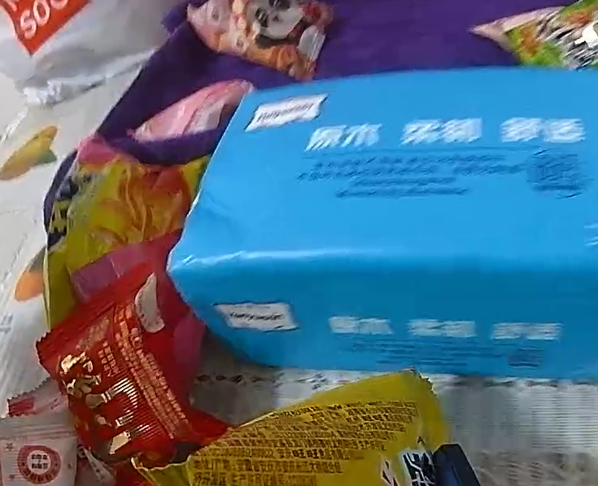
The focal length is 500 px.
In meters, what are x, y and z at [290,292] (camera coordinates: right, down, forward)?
(-0.002, 0.013, 0.135)

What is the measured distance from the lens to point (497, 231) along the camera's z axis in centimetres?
11.0

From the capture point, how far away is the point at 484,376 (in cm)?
14.4

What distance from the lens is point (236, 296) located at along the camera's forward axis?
143 mm

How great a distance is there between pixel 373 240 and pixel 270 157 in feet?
0.160

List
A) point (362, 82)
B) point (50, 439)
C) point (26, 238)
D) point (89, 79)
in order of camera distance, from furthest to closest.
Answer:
1. point (89, 79)
2. point (26, 238)
3. point (362, 82)
4. point (50, 439)

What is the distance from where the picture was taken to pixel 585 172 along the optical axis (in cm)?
11.0

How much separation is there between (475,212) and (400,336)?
0.141 ft

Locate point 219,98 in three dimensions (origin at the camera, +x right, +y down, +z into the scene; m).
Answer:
(-0.042, -0.076, 0.254)

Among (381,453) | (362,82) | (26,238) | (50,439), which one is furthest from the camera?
(26,238)

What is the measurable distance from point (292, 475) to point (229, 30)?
0.270 m

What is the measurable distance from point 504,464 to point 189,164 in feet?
0.546

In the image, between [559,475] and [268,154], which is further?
[268,154]

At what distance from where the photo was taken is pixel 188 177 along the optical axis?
20.2 centimetres

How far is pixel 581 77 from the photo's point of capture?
0.446 feet

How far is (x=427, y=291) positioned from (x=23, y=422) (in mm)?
133

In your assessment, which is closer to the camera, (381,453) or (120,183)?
(381,453)

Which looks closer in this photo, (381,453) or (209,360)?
(381,453)

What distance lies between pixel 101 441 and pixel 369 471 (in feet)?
0.305

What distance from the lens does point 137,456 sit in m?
0.137

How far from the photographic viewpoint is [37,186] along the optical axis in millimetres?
335

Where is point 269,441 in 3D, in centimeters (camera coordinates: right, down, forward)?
(-0.6, 4.1, 9.8)

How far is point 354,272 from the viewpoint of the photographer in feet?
0.402
